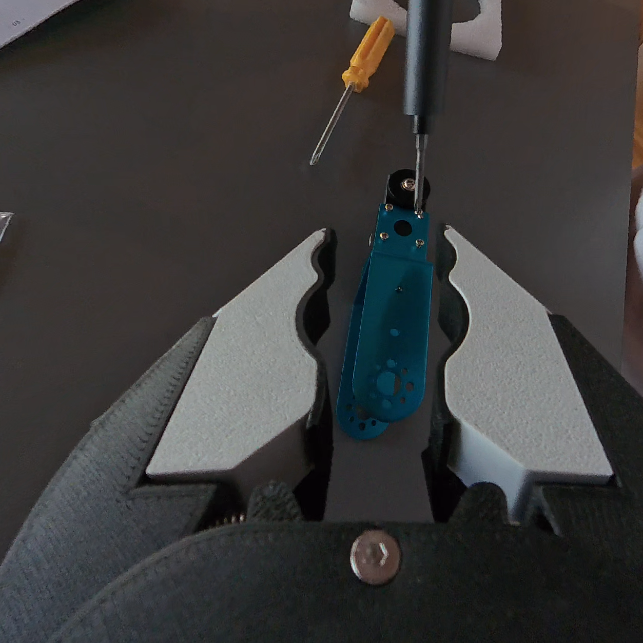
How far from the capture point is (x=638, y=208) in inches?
9.91

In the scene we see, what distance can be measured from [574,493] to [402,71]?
29.5cm

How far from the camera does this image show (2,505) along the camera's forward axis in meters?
0.180

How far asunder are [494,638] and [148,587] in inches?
1.54

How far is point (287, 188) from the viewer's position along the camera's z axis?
0.760ft

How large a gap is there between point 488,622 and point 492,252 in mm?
211

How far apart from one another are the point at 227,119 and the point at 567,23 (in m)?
0.314

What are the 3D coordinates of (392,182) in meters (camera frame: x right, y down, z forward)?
(0.033, -0.063, 0.176)

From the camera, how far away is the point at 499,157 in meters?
0.250

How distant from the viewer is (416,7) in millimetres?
126

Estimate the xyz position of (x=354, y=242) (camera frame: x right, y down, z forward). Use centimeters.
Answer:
(2.1, -4.5, 22.3)

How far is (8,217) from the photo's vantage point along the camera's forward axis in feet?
0.710

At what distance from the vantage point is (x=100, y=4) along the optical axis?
0.267 meters

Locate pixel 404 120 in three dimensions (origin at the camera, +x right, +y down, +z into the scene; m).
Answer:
(0.057, -0.135, 0.255)

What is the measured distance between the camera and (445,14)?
0.126 metres

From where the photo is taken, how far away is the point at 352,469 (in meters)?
0.188

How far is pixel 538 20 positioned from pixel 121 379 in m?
0.408

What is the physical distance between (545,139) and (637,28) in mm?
207
